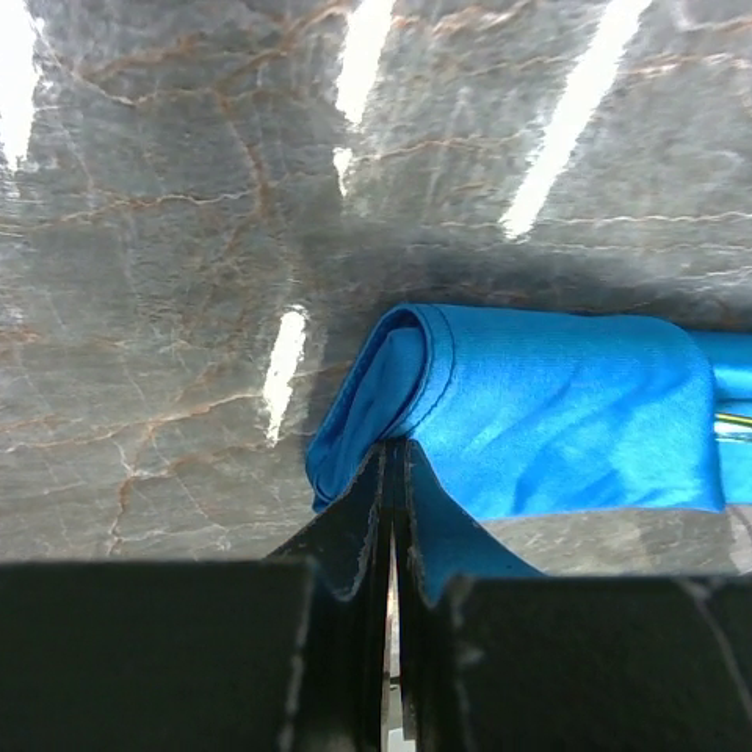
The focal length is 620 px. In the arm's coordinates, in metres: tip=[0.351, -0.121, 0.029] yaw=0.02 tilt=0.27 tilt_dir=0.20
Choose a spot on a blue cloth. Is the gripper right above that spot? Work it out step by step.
Blue cloth: at (541, 414)
Where the gripper would land: (375, 392)
Error right in the image ≈ 0.040 m
Error up in the image ≈ 0.000 m
Image right, in the arm's axes = (cos(yaw), sin(yaw)) = (cos(0.02), sin(0.02)) = (1.000, 0.020)
Image up, in the arm's axes = (-sin(yaw), cos(yaw)) = (-0.020, 1.000)
Move = error right * image right + error up * image up = 0.040 * (1.000, 0.020) + 0.000 * (-0.020, 1.000) = (0.040, 0.001) m
New position = tip + move = (0.351, -0.121) + (0.040, 0.001) = (0.391, -0.120) m
Distance to move = sqrt(0.040^2 + 0.001^2) = 0.040 m
Lined up (within 0.02 m)? 0.040 >= 0.02, so no
